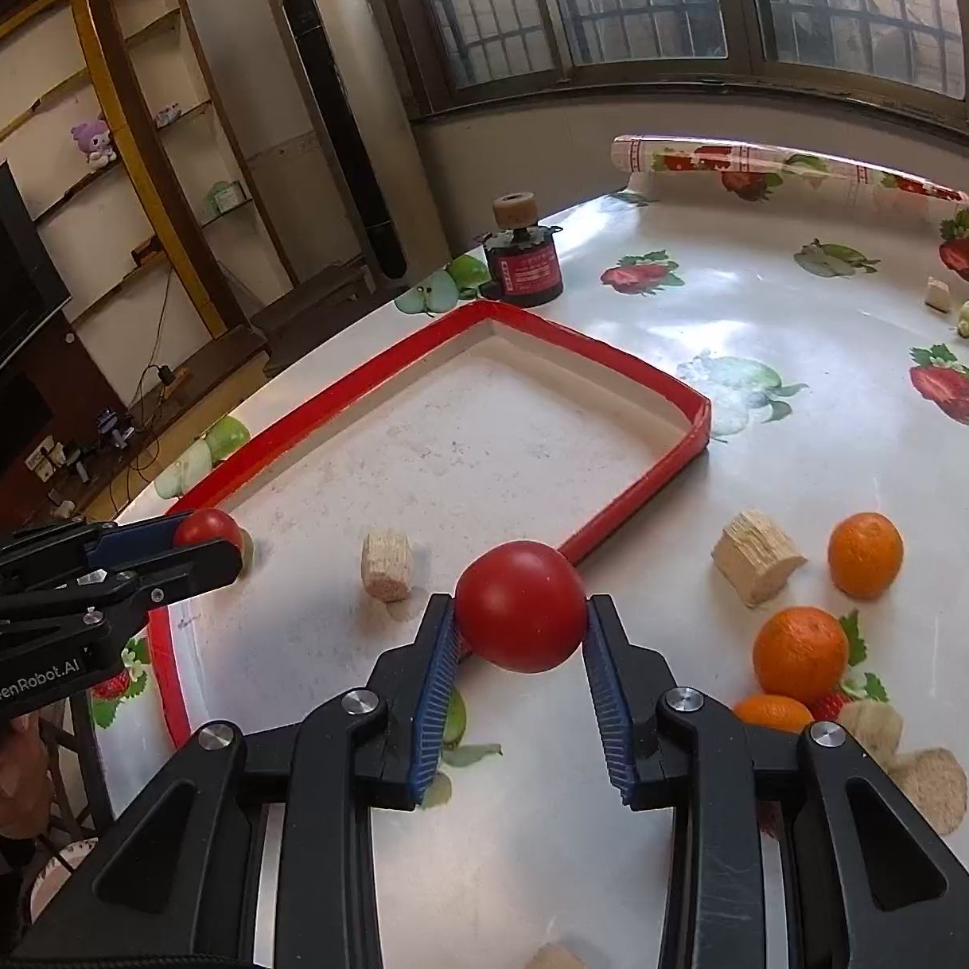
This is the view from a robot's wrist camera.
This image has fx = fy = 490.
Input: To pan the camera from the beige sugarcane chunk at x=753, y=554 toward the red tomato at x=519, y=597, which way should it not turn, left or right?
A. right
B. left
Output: A
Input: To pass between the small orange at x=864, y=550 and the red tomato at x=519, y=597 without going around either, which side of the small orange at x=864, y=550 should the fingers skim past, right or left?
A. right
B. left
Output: B
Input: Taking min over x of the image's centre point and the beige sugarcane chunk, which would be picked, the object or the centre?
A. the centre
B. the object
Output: A
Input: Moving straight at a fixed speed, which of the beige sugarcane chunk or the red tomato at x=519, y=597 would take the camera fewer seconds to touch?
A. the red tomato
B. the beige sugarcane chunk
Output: A
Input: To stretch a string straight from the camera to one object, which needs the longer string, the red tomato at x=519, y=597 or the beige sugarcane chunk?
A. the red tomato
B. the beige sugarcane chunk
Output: B
